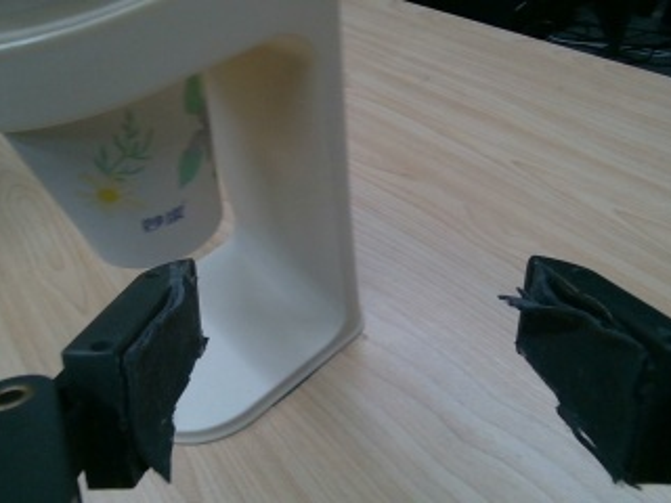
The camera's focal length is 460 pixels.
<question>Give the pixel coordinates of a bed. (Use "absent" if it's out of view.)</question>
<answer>absent</answer>
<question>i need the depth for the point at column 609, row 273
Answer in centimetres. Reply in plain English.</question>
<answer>Estimated at 27 cm.</answer>
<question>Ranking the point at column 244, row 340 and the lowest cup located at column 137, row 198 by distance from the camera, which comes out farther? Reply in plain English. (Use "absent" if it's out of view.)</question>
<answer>The point at column 244, row 340 is deeper.</answer>
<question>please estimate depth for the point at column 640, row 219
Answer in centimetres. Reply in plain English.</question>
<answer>The camera is 30 cm from the point at column 640, row 219.</answer>
